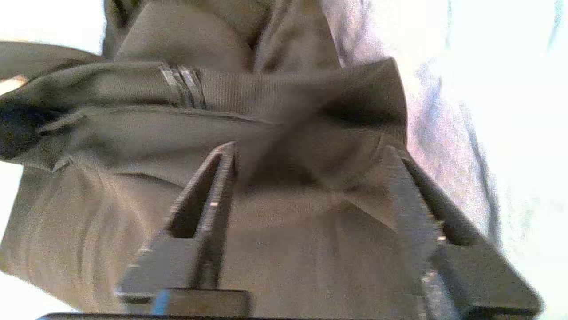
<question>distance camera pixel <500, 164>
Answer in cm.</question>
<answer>19.3 cm</answer>
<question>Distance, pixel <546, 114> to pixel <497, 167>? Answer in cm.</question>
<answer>4.2 cm</answer>
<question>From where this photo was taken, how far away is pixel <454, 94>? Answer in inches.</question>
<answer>8.1 in</answer>
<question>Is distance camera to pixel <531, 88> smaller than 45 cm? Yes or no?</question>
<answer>yes</answer>
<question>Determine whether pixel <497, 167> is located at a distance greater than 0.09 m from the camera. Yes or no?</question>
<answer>yes</answer>
